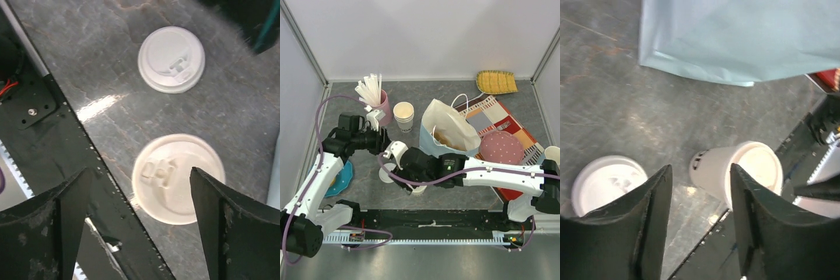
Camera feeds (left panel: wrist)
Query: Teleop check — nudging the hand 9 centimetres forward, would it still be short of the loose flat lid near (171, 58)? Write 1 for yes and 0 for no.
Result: 1
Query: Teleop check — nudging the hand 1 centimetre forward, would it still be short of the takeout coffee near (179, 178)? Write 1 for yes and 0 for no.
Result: 1
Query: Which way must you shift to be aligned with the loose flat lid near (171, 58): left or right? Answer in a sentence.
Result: Relative to the end effector, the loose flat lid near (171, 58) falls on the right.
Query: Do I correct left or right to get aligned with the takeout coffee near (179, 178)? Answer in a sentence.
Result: Relative to my fingers, the takeout coffee near (179, 178) is on my right.
